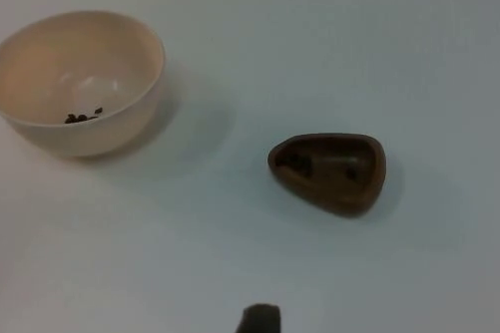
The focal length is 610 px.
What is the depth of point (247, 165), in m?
0.51
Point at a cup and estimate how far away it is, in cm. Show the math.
Location: (329, 171)
Opposite edges: (271, 172), (386, 176)
Span in pixels = √((386 − 271)² + (176 − 172)²) = 115 px
Real span ≈ 9.0 cm
Distance = focal length × real span / span in pixels = 610 × 9.0 / 115 = 47.7 cm
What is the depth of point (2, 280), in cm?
44.2
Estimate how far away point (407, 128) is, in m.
0.54
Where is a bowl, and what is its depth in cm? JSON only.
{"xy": [74, 81], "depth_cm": 56.1}
